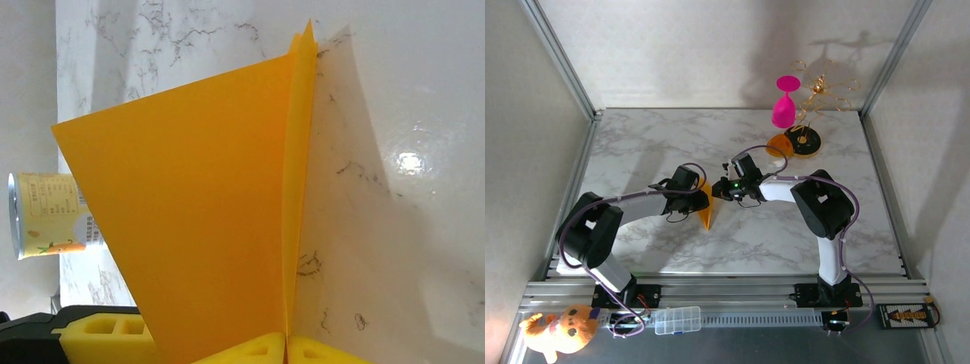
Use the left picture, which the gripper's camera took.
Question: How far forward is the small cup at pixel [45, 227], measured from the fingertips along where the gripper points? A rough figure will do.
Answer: Looks like 0.18 m.

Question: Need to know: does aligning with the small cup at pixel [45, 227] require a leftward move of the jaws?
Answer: Yes.

